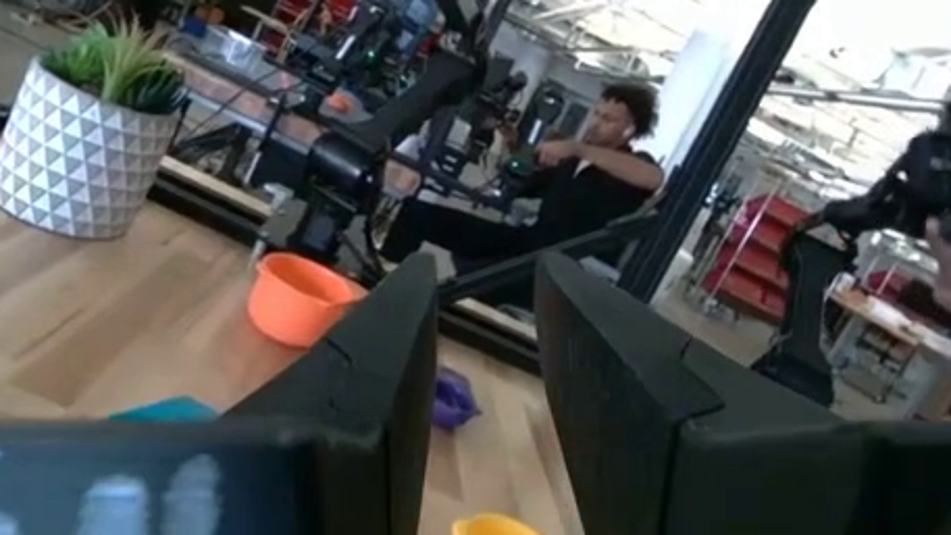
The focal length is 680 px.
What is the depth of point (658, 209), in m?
0.786
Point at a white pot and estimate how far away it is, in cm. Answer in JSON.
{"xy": [82, 148], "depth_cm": 56.6}
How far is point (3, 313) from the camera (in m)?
0.447
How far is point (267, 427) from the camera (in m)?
0.035
